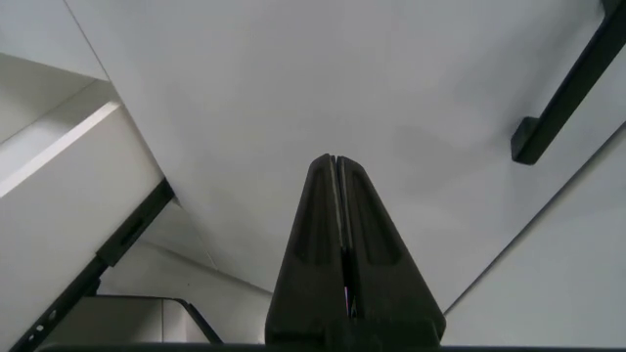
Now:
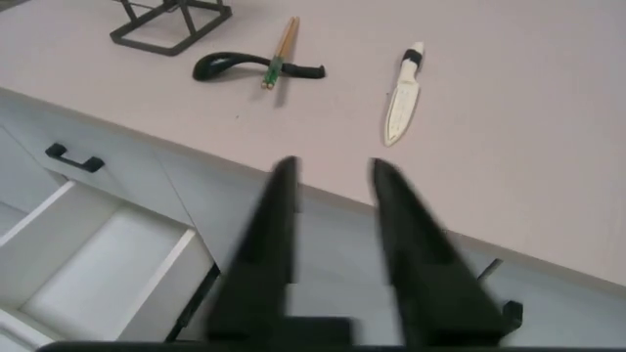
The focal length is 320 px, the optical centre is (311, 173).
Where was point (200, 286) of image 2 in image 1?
[139, 209]
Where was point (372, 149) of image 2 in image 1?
out of view
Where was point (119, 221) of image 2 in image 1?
[38, 131]
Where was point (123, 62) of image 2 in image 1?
out of view
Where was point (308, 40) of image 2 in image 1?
out of view
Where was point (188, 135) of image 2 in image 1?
out of view
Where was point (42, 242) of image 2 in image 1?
out of view
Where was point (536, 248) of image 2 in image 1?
out of view
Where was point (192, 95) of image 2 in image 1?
out of view
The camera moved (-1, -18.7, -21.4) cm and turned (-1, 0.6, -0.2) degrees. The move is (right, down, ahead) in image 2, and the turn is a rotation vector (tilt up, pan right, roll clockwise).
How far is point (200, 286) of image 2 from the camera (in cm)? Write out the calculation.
Same point in image 1: (139, 209)
Lens distortion: small
Corrected for the turn = (139, 209) rotated by (1, -0.6, 0.2) degrees = (135, 203)
Disparity in y = 203 - 286 = -83 px
Pixels from centre = 203 - 173 = 30 px
Depth = (focal length × move down - pixels from centre × move ahead) / disparity = (320 × (-18.7) - 30 × (-21.4)) / (-83) = (-5984 - (-642)) / (-83) = -5342 / (-83) = 64.4 cm
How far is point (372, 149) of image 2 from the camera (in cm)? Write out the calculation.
Same point in image 1: out of view, so can't triangulate
Estimated depth ≈ 33.9 cm
